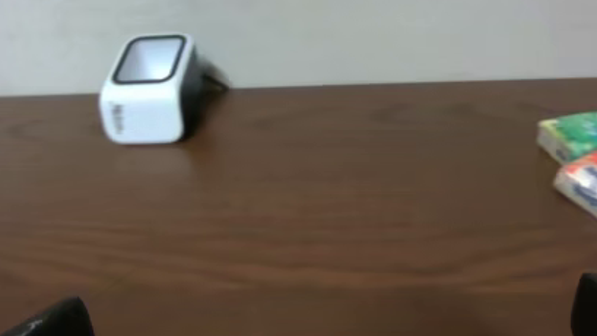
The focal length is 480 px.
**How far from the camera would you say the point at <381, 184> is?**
42.0 cm

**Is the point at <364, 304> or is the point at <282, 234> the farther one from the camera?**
the point at <282, 234>

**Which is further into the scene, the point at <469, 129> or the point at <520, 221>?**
the point at <469, 129>

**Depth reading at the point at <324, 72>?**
60.3 cm

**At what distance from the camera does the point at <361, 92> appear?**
58.9 cm

